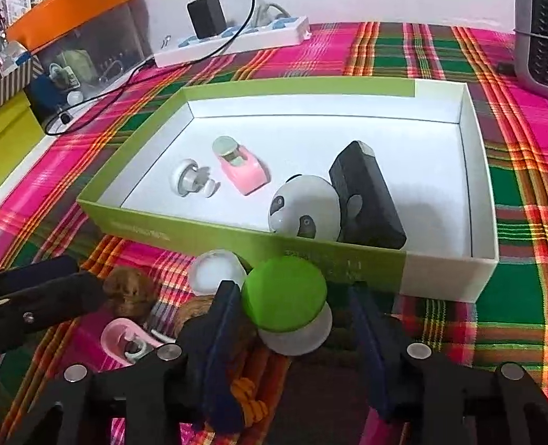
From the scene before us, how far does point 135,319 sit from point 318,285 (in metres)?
0.098

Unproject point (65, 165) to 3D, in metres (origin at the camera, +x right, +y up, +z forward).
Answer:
(-0.249, 0.065, 0.322)

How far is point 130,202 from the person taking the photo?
23.1 cm

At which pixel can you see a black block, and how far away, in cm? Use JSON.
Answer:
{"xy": [367, 193], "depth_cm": 14.9}

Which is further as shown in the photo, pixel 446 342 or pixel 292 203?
pixel 292 203

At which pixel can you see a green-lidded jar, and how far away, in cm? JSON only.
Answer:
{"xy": [286, 303], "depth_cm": 11.6}

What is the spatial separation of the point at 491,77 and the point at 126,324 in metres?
0.370

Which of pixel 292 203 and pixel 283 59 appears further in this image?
pixel 283 59

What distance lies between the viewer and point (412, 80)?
19.4cm

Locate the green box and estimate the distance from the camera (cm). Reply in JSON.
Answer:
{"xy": [444, 262], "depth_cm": 10.9}

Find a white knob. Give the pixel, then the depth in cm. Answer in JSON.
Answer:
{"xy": [189, 177], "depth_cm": 20.7}

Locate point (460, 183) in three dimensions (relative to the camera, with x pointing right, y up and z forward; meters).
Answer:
(0.111, 0.022, 0.169)

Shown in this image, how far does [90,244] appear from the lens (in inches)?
8.36

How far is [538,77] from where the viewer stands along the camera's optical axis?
19.8cm

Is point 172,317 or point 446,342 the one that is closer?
point 446,342

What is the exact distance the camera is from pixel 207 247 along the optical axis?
164mm

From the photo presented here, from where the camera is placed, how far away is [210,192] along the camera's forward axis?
0.701ft

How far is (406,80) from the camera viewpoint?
19.6cm

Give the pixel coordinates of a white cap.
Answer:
(215, 272)

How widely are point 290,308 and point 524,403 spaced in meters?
0.084

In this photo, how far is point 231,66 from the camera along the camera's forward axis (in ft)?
1.267

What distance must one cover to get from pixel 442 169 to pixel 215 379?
6.90 inches

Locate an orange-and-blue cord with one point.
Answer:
(246, 393)
